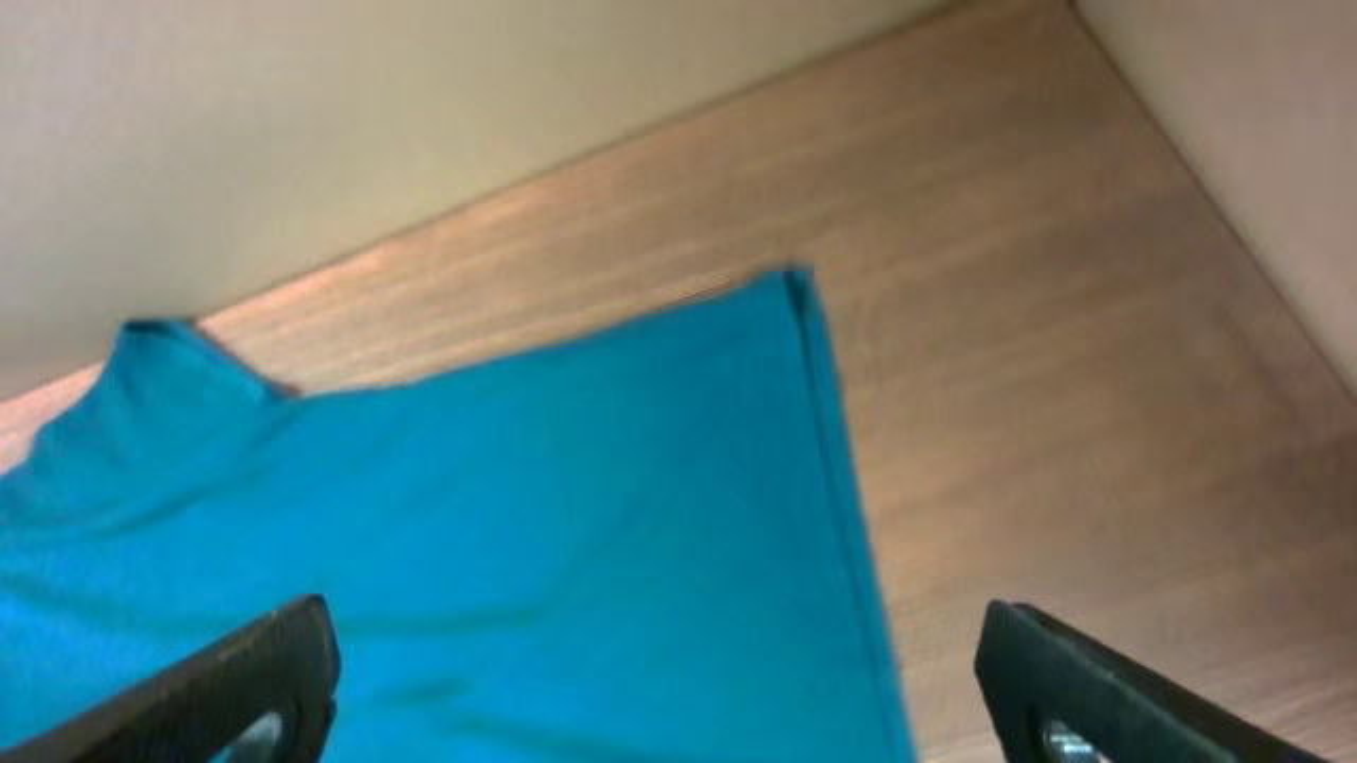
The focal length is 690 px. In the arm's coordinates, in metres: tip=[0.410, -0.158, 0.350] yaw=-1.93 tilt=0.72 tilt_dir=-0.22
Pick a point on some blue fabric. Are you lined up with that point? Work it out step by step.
Blue fabric: at (562, 518)
Spot straight below the gripper: (739, 592)
Gap right in the picture: about -0.119 m
Gap up in the picture: about 0.046 m
Picture right, in the arm's axes = (cos(yaw), sin(yaw)) = (cos(-1.93), sin(-1.93)) = (-0.352, -0.936)
Picture up, in the arm's axes = (-sin(yaw), cos(yaw)) = (0.936, -0.352)
Move = gap right * picture right + gap up * picture up = -0.119 * (-0.352, -0.936) + 0.046 * (0.936, -0.352) = (0.085, 0.095) m
Goal = tip + move = (0.410, -0.158) + (0.085, 0.095) = (0.495, -0.063) m
Distance to move = sqrt(0.085^2 + 0.095^2) = 0.127 m
Lined up (within 0.02 m)? 0.127 >= 0.02, so no
